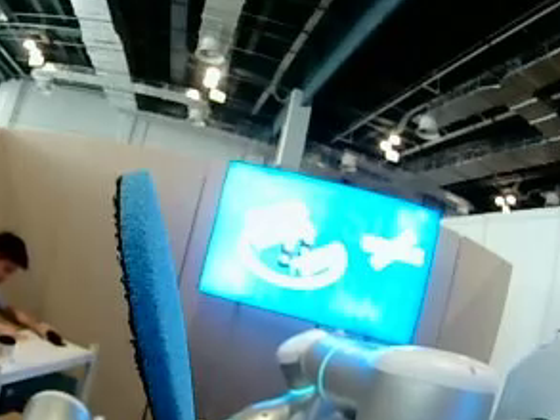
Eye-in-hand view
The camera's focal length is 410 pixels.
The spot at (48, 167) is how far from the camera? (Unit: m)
2.19 meters

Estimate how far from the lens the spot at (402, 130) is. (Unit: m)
6.22 meters

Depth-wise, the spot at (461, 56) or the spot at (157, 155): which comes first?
the spot at (157, 155)

